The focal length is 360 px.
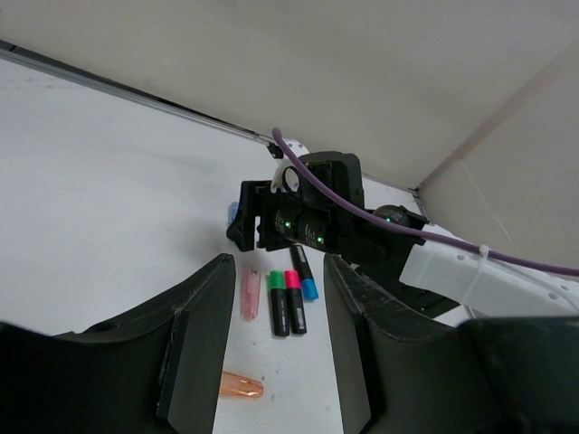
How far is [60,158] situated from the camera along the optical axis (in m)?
0.499

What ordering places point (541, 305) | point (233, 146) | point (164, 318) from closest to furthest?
point (164, 318), point (541, 305), point (233, 146)

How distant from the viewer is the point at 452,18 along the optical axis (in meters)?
0.674

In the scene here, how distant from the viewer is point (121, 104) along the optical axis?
2.045ft

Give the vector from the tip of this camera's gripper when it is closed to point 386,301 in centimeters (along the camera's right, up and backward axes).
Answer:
(3.1, -0.5, 5.7)

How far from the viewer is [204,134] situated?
697 millimetres

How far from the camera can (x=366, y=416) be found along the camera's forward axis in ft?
0.241

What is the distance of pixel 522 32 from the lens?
0.730 meters

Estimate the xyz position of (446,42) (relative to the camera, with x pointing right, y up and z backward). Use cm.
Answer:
(31.4, 36.7, -71.3)

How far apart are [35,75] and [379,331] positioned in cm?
69.9

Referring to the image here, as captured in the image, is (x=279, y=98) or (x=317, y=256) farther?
(x=279, y=98)

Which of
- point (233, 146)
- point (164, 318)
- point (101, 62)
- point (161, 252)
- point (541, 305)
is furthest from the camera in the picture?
point (233, 146)

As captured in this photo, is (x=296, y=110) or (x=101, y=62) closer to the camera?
(x=101, y=62)

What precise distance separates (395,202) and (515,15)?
47.1cm

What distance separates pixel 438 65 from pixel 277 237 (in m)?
0.554

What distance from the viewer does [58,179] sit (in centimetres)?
47.9

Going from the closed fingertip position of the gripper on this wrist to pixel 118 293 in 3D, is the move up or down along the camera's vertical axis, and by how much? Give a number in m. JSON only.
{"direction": "down", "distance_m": 0.072}

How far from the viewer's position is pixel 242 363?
471mm

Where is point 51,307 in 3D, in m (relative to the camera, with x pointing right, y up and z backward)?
(-0.268, -0.095, -0.390)

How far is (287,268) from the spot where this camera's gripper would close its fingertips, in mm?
468

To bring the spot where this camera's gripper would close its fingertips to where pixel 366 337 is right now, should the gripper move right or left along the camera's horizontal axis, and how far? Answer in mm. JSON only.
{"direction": "right", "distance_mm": 20}

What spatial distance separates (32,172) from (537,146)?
0.990 m

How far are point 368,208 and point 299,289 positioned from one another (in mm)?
366

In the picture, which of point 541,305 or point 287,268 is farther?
point 287,268

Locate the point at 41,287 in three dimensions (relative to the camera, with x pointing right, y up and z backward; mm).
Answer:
(-284, -74, -396)

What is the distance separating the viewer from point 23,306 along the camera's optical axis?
377 mm

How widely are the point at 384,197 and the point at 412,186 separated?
188 millimetres
